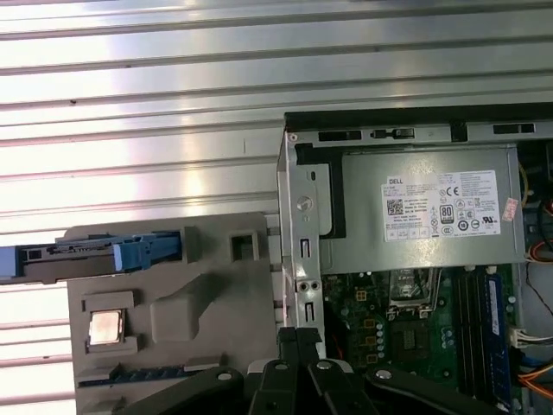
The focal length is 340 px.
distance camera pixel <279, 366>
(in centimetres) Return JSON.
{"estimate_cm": 11.5}
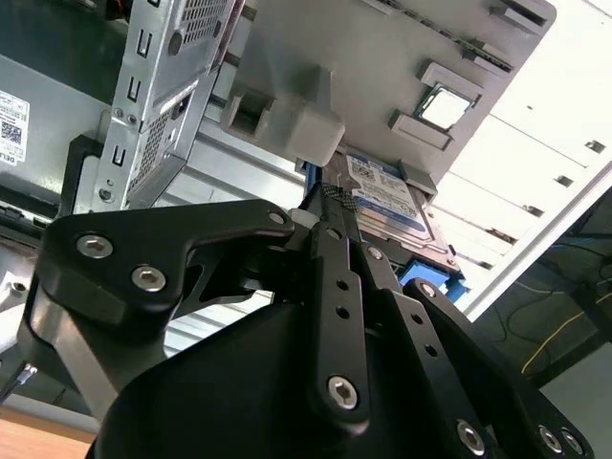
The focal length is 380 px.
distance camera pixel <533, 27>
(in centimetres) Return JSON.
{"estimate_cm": 28.0}
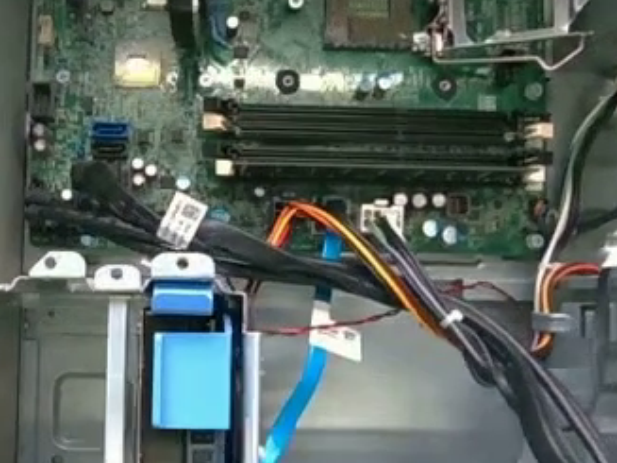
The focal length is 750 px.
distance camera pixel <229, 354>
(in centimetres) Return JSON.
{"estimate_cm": 20.6}
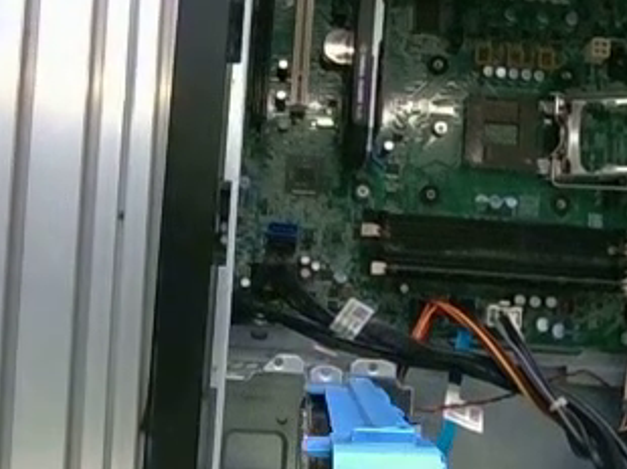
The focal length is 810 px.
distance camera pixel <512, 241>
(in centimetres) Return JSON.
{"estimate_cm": 44.7}
